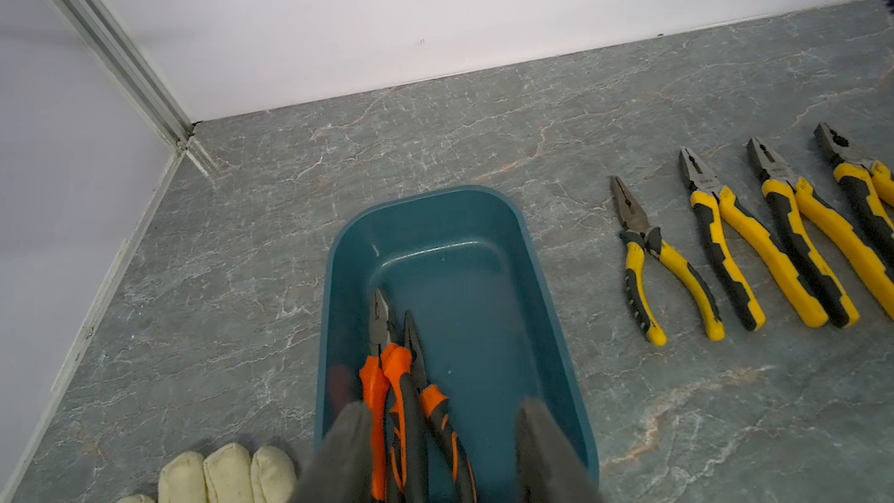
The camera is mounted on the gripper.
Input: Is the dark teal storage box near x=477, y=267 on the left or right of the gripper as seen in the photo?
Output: The dark teal storage box near x=477, y=267 lies to the gripper's right.
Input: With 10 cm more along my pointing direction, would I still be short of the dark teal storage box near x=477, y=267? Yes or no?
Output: Yes.
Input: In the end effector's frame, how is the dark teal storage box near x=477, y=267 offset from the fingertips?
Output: In the end effector's own frame, reaching the dark teal storage box near x=477, y=267 takes a move of 4.0 cm right, 14.4 cm down and 24.9 cm forward.
